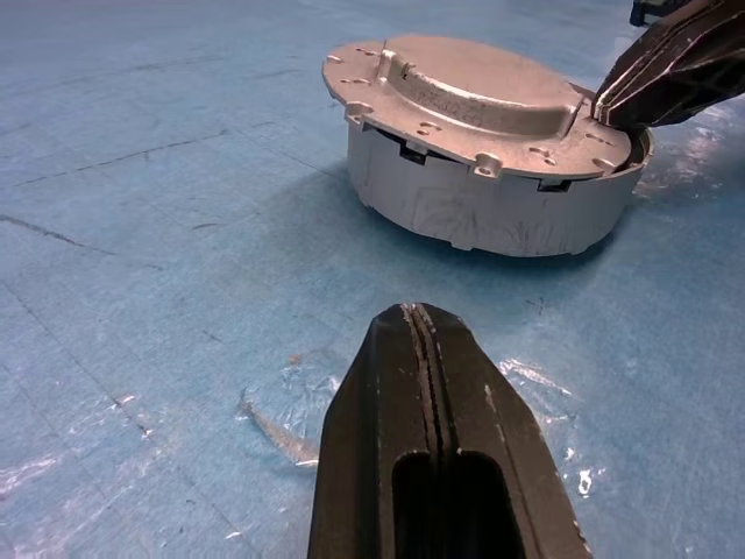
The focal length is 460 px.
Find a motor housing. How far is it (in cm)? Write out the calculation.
Position in the image: (489, 204)
Edge pixels: (332, 96), (627, 200)
Span in pixels = √((627 − 332)² + (200 − 96)²) = 313 px
True span ≈ 9.3 cm
Depth = focal length × true span / span in pixels = 460 × 9.3 / 313 = 13.7 cm
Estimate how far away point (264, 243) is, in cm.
14.0
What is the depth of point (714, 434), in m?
0.102
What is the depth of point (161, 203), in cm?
15.1
